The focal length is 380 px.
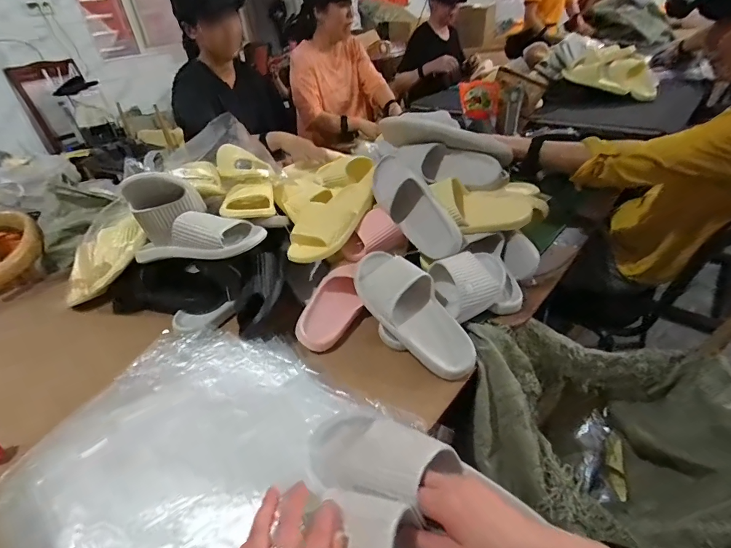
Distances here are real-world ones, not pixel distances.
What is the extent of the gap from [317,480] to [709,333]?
6.519 feet

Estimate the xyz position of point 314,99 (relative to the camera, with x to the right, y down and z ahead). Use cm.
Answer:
(-21.9, -75.2, 164.9)

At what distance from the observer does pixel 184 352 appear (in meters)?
0.637

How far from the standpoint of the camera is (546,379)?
0.860 metres

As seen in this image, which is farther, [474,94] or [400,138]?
[474,94]

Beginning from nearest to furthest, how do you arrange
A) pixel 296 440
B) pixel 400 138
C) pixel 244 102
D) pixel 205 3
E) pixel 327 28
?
1. pixel 296 440
2. pixel 400 138
3. pixel 205 3
4. pixel 244 102
5. pixel 327 28

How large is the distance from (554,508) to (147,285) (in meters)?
0.848

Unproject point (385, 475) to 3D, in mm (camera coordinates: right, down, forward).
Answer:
(22, 213, 404)

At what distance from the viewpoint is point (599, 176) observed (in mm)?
776

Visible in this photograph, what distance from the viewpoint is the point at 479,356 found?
62.4cm

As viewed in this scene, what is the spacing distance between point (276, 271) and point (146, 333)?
285 mm

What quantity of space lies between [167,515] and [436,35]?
269.5 cm

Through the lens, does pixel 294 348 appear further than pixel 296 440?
Yes

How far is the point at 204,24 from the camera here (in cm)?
123.6

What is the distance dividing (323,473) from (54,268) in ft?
3.220

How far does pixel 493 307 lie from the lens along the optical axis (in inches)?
27.51

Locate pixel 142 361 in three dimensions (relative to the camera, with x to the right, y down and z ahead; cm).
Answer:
(-36.3, 14.3, 62.6)

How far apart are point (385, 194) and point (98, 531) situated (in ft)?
2.178

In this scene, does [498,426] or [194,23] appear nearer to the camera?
[498,426]

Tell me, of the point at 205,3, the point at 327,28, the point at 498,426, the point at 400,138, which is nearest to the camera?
the point at 498,426

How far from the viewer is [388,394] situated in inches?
22.60

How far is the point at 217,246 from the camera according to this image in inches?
25.76

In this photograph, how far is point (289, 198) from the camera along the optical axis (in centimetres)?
82.6
